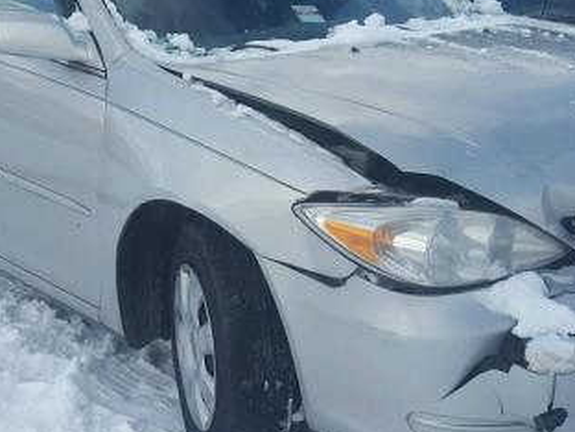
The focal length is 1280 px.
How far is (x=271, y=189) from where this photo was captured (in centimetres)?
315

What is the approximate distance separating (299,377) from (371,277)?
37cm

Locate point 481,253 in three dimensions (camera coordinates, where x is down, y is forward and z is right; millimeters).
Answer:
(88, 2979, 453)

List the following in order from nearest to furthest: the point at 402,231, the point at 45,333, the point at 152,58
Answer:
the point at 402,231 → the point at 152,58 → the point at 45,333

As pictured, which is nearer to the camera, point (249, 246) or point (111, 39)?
point (249, 246)

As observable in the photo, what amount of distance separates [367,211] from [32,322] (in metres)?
1.89

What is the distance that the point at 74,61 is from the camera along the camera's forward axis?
12.4ft

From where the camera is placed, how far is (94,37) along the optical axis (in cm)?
377

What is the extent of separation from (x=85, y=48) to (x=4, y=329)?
1.17 m

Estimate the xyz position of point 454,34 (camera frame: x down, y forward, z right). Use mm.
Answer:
(-589, 4118, 542)

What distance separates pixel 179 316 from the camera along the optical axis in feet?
11.8

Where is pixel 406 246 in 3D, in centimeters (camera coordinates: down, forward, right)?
(7, 297, 28)

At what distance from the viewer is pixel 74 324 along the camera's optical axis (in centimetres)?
450

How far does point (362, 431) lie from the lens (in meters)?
3.07

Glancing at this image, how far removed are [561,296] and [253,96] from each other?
0.99m

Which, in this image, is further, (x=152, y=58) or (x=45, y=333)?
(x=45, y=333)

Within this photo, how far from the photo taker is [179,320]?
11.8ft

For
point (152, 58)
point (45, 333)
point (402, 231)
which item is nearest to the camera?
point (402, 231)

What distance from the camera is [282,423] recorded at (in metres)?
3.35

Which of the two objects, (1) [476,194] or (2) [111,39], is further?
(2) [111,39]

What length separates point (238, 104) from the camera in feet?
11.1

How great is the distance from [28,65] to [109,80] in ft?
1.43

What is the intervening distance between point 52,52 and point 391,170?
119cm
